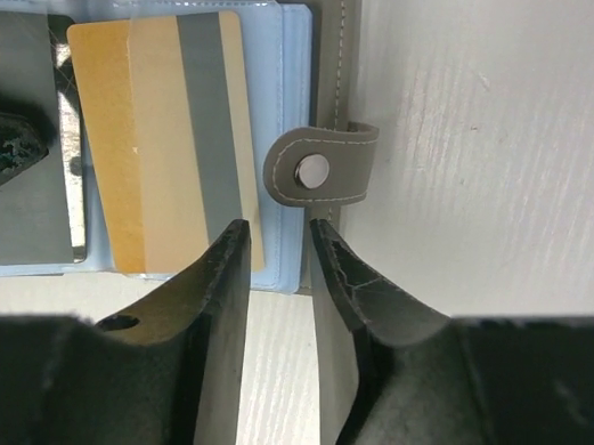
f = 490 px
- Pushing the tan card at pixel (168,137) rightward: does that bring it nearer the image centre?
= yes
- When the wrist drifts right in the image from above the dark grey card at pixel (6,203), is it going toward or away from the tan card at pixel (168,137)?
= toward
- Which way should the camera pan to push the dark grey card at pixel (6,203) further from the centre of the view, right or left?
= right
